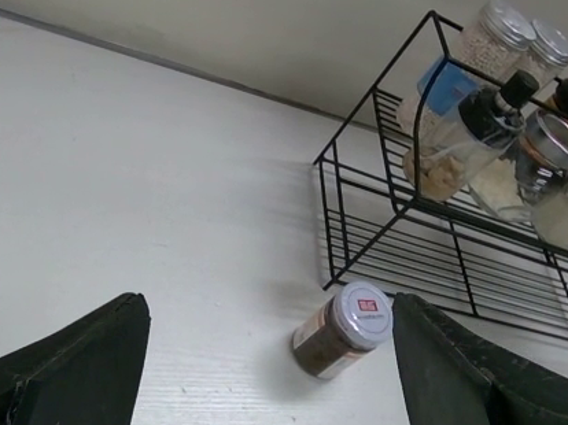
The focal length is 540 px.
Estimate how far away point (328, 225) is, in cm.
64.4
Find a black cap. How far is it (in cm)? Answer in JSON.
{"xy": [520, 87], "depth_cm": 44.5}
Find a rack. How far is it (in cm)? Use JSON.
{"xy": [483, 268], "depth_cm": 75.5}
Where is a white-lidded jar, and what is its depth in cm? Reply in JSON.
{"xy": [356, 320], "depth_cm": 46.3}
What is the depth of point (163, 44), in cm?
67.6
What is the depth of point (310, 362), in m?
0.51
